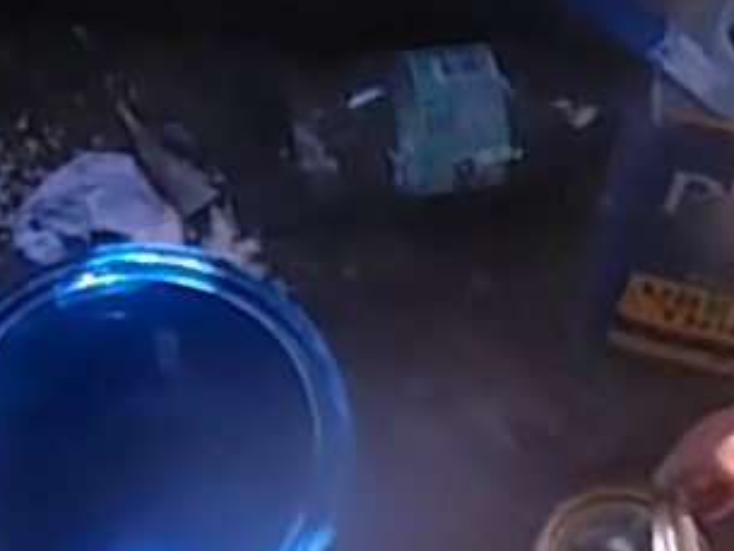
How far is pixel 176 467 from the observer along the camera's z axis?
789 mm

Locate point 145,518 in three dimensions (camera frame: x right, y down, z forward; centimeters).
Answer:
(-10.9, 11.9, 78.4)

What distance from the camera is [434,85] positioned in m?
0.816

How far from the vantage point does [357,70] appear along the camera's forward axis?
32.72 inches

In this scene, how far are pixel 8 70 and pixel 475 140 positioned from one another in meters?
0.284

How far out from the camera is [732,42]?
0.634 metres

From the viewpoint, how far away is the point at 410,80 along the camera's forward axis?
0.829 metres

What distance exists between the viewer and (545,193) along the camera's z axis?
2.794 ft

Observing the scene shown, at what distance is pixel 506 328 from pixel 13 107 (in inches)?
12.06

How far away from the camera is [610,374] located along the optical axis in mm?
848

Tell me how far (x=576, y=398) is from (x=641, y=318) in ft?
0.275

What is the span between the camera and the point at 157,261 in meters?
0.636

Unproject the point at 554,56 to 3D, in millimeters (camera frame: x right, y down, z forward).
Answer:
(103, -120, 850)

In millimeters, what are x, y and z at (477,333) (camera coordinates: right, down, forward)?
(60, 31, 858)

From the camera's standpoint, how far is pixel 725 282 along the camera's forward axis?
0.734 m
